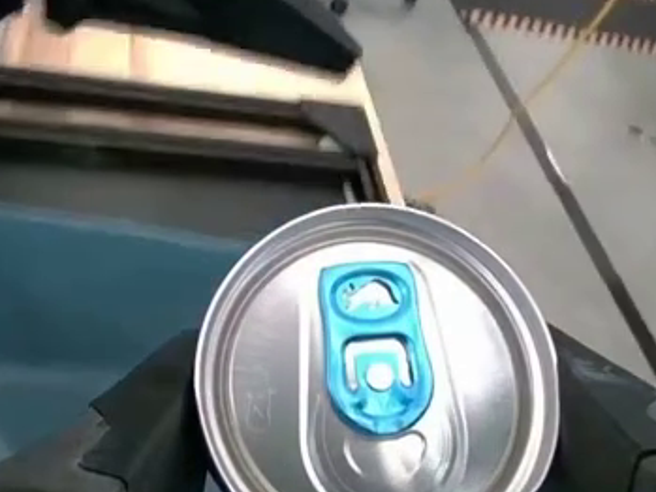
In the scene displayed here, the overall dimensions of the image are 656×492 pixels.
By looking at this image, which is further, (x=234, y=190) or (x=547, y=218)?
(x=547, y=218)

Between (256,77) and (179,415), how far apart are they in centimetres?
50.3

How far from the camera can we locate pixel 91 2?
6.08 inches

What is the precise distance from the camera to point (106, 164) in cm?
44.7

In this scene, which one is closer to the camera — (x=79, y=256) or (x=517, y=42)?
(x=79, y=256)

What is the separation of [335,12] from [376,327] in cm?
242.7

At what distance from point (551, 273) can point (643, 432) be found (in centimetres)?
186.6

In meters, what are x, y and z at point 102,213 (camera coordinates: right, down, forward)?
(-0.160, -0.023, 0.419)

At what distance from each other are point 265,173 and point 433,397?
0.413m

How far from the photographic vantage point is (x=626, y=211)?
215.7cm

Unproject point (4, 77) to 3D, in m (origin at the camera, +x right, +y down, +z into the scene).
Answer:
(-0.242, -0.126, 0.437)

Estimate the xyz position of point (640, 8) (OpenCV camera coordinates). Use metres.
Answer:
(1.620, -1.240, 3.311)

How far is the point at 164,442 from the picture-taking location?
0.236ft

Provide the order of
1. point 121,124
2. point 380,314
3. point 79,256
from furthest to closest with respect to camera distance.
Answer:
1. point 121,124
2. point 79,256
3. point 380,314

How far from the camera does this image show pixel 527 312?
0.317 feet

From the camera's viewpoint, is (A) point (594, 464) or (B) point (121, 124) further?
(B) point (121, 124)

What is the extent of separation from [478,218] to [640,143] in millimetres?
1023

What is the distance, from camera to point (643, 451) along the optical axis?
0.065m

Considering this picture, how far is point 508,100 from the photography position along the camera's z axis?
233.8cm

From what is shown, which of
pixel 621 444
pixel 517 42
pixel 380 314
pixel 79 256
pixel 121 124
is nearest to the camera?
pixel 621 444

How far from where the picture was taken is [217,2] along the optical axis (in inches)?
6.07

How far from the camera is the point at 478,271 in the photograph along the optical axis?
0.329 ft

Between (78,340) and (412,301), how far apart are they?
0.914 ft
